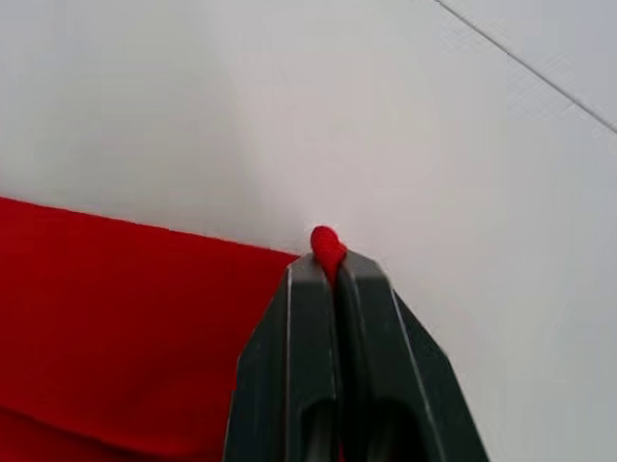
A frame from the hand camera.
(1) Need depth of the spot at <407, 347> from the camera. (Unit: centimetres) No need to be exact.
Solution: 6 cm.
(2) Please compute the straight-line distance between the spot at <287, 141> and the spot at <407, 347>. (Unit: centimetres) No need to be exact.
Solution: Straight line: 8 cm.
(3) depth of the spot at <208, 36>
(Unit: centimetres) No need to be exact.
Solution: It's roughly 14 cm from the lens.
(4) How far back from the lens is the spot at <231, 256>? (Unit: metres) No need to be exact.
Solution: Depth: 0.12 m.
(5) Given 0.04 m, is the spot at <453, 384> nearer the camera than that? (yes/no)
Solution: No.
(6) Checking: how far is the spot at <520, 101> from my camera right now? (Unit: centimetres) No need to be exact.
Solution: It's about 14 cm away.
